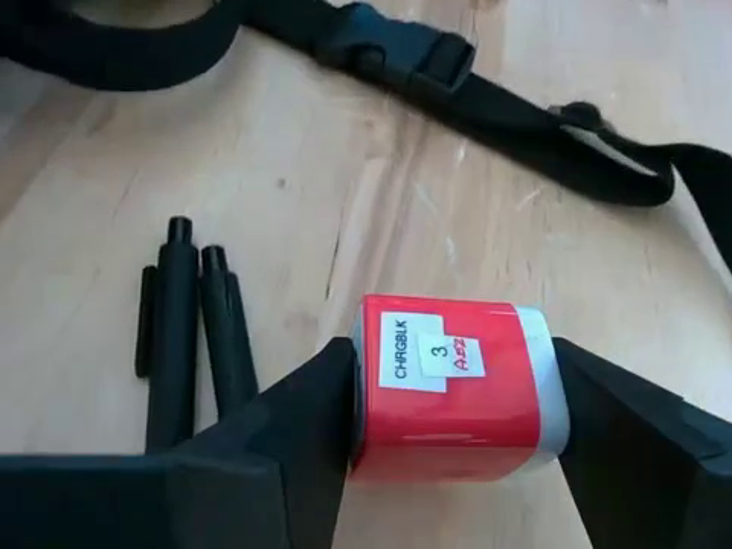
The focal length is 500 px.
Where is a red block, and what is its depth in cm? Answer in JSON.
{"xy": [453, 400], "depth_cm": 8.2}
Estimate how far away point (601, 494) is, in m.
0.070
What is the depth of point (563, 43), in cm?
22.3
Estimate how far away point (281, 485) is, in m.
0.057
